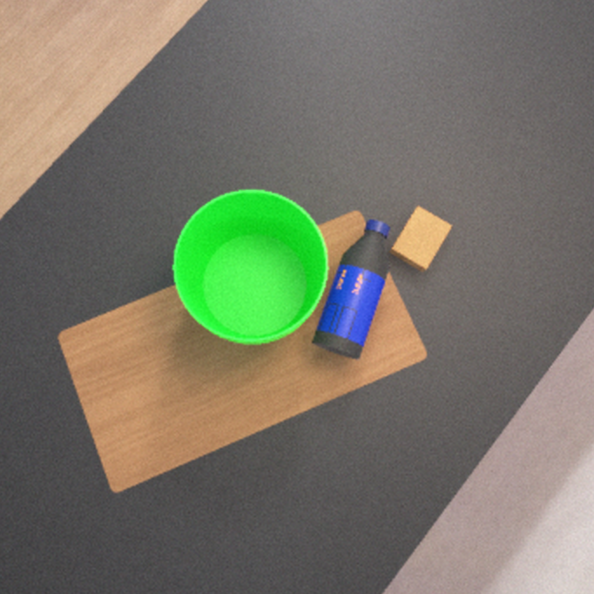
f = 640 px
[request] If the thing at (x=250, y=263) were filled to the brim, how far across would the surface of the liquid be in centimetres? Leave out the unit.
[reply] 16.1
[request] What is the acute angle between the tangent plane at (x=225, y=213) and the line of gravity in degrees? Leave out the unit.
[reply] 4
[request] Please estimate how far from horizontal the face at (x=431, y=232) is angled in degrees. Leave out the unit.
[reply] 0
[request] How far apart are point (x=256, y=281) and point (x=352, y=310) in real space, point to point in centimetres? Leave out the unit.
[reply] 13.3
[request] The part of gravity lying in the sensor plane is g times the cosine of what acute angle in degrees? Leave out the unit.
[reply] 81
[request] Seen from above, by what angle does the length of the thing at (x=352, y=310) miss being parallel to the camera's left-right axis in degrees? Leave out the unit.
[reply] 70
